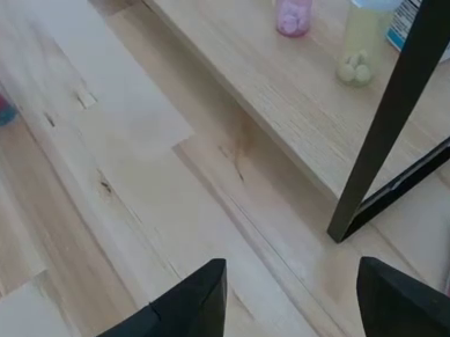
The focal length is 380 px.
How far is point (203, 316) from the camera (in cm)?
7.7
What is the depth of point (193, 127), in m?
0.276
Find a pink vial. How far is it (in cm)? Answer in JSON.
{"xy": [297, 28], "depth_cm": 24.3}
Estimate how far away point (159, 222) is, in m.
0.246
